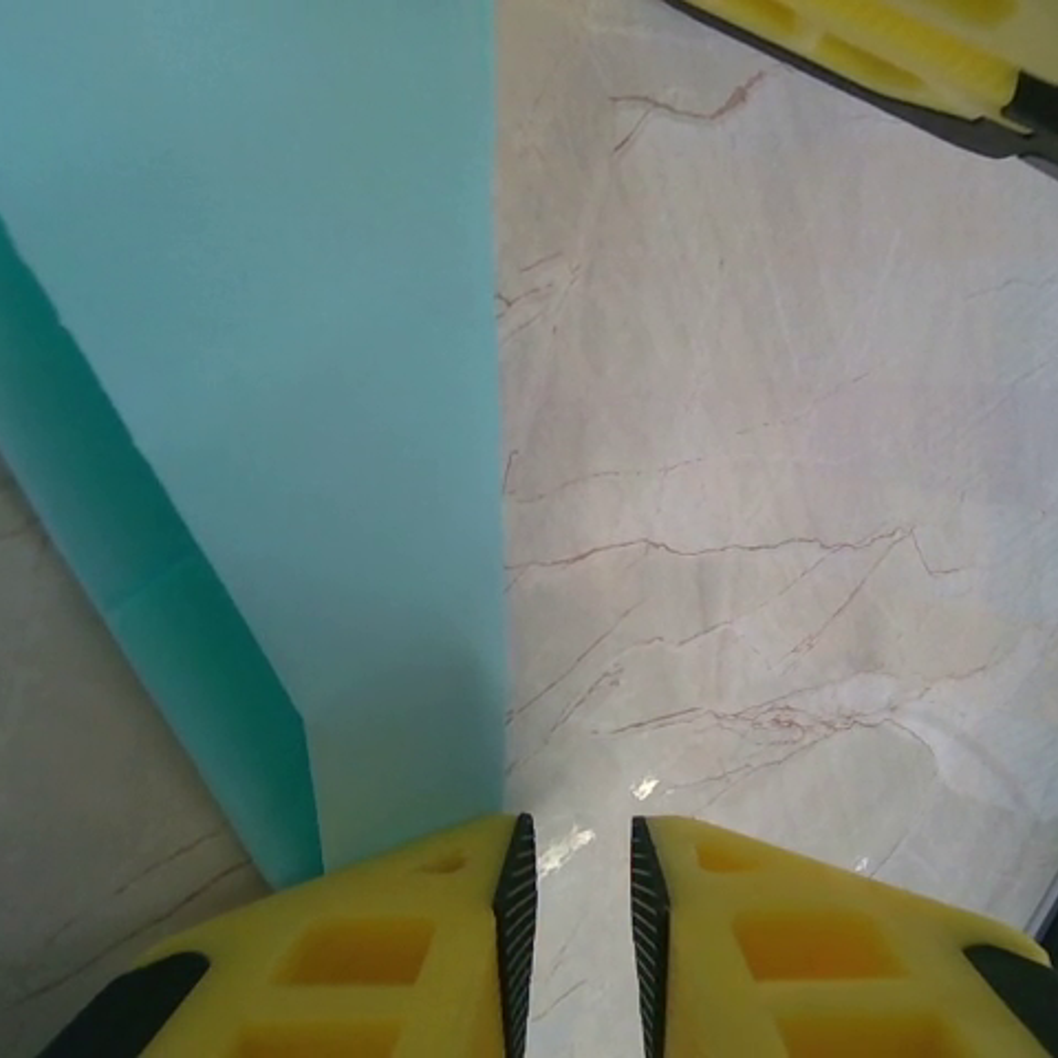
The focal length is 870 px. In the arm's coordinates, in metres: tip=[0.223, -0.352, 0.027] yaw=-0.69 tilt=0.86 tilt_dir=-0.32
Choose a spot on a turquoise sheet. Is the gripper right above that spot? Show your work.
Turquoise sheet: pixel (241, 188)
Going straight down, the gripper lands at: (520, 829)
Gap right in the picture ~ -0.029 m
Gap up in the picture ~ 0.065 m
Picture right, in the arm's axes = (cos(yaw), sin(yaw)) = (cos(-0.69), sin(-0.69)) = (0.771, -0.637)
Picture up, in the arm's axes = (-sin(yaw), cos(yaw)) = (0.637, 0.771)
Move = gap right * picture right + gap up * picture up = -0.029 * (0.771, -0.637) + 0.065 * (0.637, 0.771) = (0.019, 0.069) m
Target = tip + move = (0.223, -0.352) + (0.019, 0.069) = (0.242, -0.283) m
Length of the move = sqrt(0.019**2 + 0.069**2) = 0.072 m
Lined up (within 0.02 m)? 0.072 >= 0.02, so no
